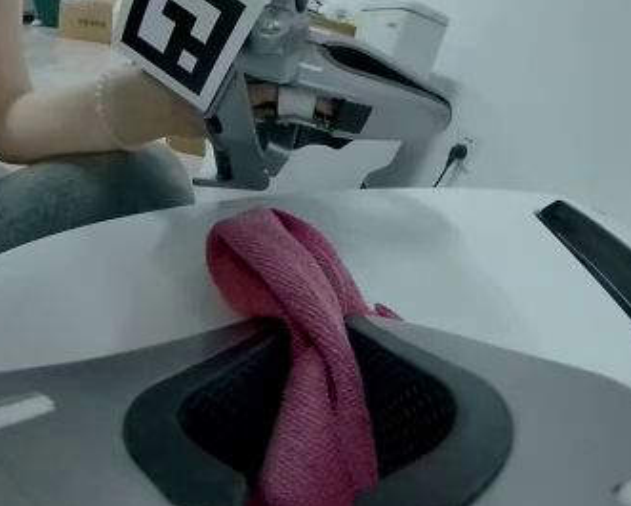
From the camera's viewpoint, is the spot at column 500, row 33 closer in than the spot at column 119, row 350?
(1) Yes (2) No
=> 2
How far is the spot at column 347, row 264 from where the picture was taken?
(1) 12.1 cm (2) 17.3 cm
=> 2
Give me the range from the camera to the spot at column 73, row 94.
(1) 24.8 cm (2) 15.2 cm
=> 2
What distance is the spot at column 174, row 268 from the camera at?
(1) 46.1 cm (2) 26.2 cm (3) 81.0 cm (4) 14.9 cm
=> 4
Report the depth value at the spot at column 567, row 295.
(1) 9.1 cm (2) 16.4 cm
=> 2
